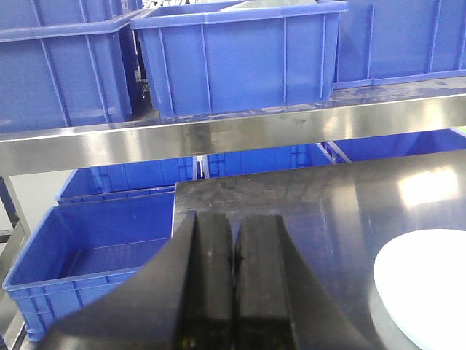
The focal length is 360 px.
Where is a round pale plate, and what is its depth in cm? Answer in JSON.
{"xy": [419, 267], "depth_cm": 38.7}
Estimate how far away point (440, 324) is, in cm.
32.4
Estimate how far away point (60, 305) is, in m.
0.831
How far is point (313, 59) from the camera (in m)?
0.619
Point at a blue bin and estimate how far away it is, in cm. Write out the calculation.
Pixel: (214, 61)
Endpoints: (144, 64), (336, 48)
Span in the image = sqrt((336 - 144)^2 + (64 - 48)^2) = 193 px
Physical span: about 32.7 cm
Distance = focal length * physical span / span in the image = 360 * 32.7 / 193 = 61.0 cm
